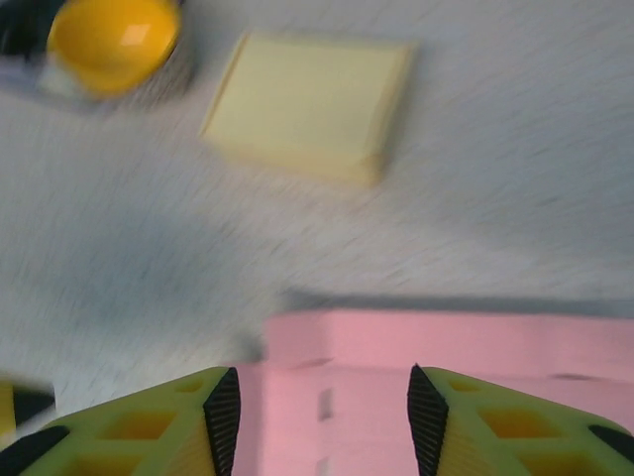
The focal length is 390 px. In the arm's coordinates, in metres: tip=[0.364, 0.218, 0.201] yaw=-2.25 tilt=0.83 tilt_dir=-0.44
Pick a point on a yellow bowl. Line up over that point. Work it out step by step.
Yellow bowl: at (111, 42)
Going straight down, the gripper lands at: (394, 380)
Offset right in the picture ≈ -0.240 m
Offset up in the picture ≈ 0.309 m
Picture right, in the arm's axes = (cos(yaw), sin(yaw)) = (cos(-2.25), sin(-2.25)) = (-0.628, -0.778)
Picture up, in the arm's axes = (-sin(yaw), cos(yaw)) = (0.778, -0.628)
Move = offset right × picture right + offset up × picture up = -0.240 × (-0.628, -0.778) + 0.309 × (0.778, -0.628) = (0.391, -0.007) m
Target = tip + move = (0.364, 0.218) + (0.391, -0.007) = (0.755, 0.211) m
Distance to move = √(0.391² + (-0.007)²) = 0.391 m
Lined up before the move (within 0.02 m)? 0.391 ≥ 0.02, so no
